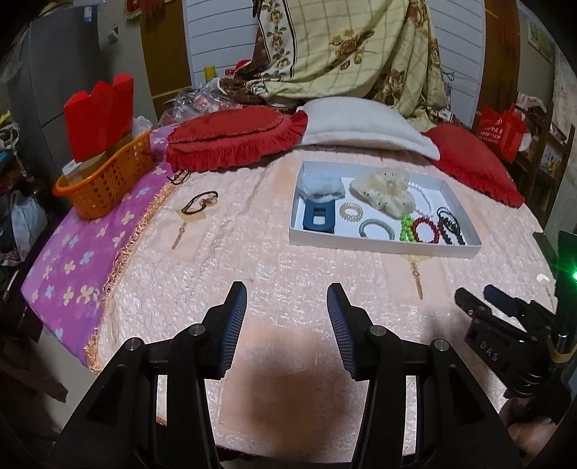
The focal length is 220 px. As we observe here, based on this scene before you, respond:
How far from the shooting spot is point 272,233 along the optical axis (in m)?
0.348

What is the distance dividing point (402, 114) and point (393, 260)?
98.2 cm

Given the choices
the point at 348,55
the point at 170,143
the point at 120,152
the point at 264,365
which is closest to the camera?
the point at 264,365

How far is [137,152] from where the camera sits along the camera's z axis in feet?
1.563

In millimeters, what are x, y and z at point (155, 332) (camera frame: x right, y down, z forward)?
(-168, 124, 234)

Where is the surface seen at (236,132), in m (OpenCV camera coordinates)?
(-0.113, -0.242, 0.469)

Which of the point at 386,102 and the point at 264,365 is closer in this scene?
the point at 264,365

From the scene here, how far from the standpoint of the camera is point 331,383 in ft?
0.639

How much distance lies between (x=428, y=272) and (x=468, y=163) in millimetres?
440

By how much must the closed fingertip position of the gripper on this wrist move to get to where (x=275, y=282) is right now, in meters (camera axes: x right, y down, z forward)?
(-0.013, 0.025, 0.158)

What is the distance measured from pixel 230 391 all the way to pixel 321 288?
0.554 feet

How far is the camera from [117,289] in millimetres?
274

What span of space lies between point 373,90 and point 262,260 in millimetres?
1018

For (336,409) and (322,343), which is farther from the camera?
(322,343)

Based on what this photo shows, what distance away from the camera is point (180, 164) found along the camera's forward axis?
51.1 cm

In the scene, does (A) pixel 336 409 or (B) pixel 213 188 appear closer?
(A) pixel 336 409

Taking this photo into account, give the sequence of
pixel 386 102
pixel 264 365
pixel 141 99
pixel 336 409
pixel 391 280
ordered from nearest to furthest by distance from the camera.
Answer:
1. pixel 336 409
2. pixel 264 365
3. pixel 391 280
4. pixel 386 102
5. pixel 141 99

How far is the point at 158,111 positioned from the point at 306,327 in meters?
1.595

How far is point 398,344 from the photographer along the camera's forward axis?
0.067m

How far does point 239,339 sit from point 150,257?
0.211 meters

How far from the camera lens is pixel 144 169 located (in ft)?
1.726

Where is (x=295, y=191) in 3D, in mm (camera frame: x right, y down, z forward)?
(18, -77, 378)

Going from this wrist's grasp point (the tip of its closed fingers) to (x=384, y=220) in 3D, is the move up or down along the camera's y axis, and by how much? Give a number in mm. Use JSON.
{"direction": "up", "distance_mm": 63}

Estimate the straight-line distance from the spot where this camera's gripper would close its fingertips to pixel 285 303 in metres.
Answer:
0.145

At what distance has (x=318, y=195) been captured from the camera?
381 mm

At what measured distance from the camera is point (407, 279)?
280mm

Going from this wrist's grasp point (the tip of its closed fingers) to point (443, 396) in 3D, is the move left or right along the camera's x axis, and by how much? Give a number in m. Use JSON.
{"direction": "right", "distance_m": 0.049}
